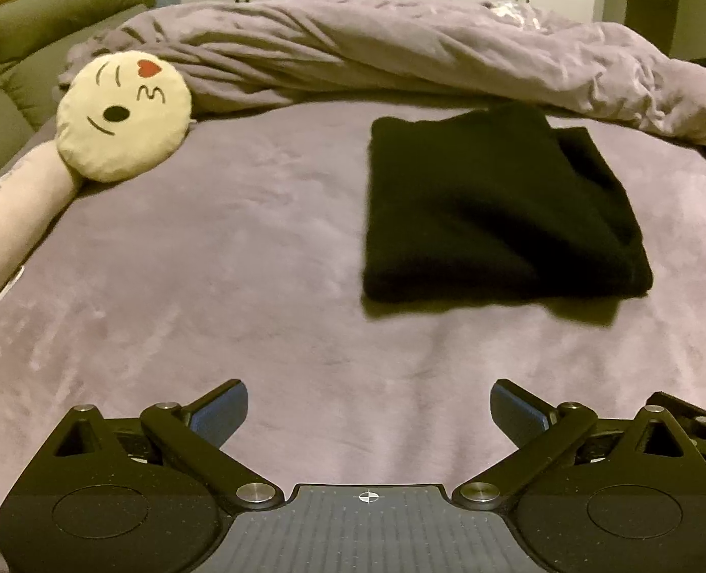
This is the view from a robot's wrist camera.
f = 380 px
dist the surface at column 380, row 105 to the surface at column 570, row 428	682 millimetres
dist the surface at column 337, row 310 to the surface at column 642, row 500	295 millimetres
dist the surface at column 344, row 504 to the surface at column 63, row 379	380 millimetres
which nearer the surface at column 570, row 428 vs the surface at column 344, row 504	The surface at column 344, row 504
nearer of the surface at column 63, row 379 and the surface at column 526, row 425	The surface at column 526, row 425
the surface at column 642, row 500 camera depth	45 millimetres
farther from camera (the surface at column 337, row 310 vs the surface at column 380, row 105)	The surface at column 380, row 105
